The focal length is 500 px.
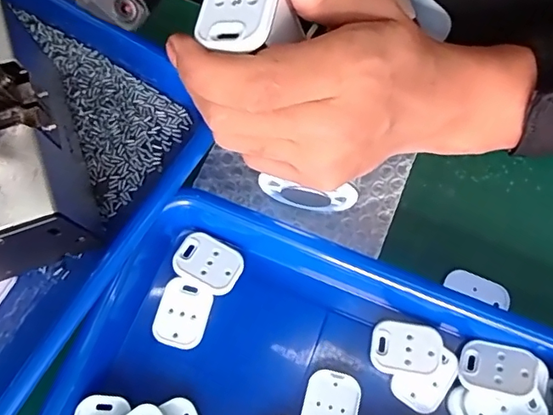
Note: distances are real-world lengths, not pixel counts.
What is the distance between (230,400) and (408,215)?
0.15 meters

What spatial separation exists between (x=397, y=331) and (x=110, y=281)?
6.56 inches

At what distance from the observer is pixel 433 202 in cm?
32.6

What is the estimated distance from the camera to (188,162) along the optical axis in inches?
11.81

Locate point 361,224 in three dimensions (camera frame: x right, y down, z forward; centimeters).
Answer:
(5.3, 1.1, 31.4)

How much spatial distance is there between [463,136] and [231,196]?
0.14 m

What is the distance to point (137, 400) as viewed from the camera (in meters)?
0.28

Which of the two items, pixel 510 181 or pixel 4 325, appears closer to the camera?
pixel 4 325

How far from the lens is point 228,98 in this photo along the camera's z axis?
0.19 m

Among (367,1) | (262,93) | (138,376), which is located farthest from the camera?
(138,376)

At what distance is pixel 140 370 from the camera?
28.8 centimetres

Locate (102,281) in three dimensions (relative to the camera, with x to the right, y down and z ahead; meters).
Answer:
(-0.096, 0.041, 0.279)

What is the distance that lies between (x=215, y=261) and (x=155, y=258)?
1.44 inches

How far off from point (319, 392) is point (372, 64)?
7.26 inches

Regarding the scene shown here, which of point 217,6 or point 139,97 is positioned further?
point 139,97

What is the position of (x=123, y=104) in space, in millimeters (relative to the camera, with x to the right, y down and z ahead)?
(-100, -68, 331)

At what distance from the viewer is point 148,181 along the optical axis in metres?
0.32

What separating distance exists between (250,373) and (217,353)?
22 millimetres

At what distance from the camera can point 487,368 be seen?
0.28 metres

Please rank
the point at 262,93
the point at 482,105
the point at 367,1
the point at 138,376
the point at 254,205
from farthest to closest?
the point at 254,205 → the point at 138,376 → the point at 482,105 → the point at 367,1 → the point at 262,93

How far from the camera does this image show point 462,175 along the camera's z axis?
1.084 ft

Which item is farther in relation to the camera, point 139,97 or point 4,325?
point 139,97

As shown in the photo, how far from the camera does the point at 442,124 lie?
0.828 ft
